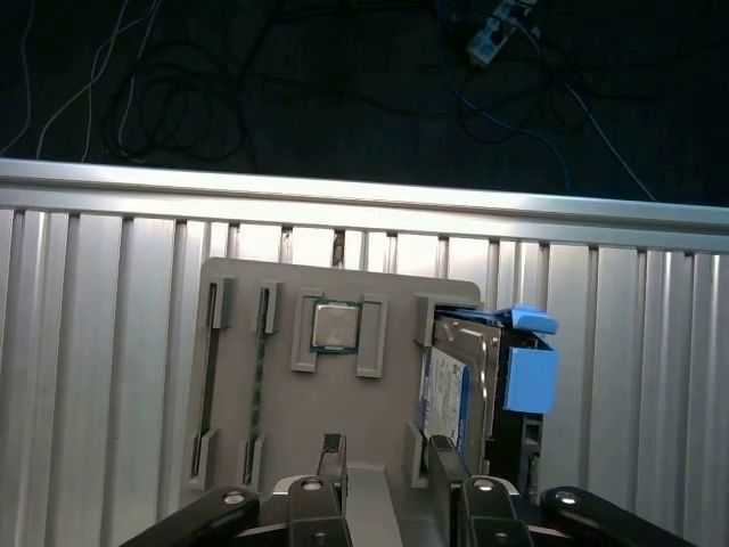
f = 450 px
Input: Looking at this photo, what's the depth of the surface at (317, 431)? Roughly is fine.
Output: Approximately 33 centimeters.
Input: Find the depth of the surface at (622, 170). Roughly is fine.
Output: Around 120 centimeters.
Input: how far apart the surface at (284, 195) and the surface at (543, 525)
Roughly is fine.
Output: Around 29 centimeters, point to point.
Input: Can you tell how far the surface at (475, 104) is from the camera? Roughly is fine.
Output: Close to 119 centimeters.
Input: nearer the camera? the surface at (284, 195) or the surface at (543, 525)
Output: The surface at (543, 525), by the look of it.
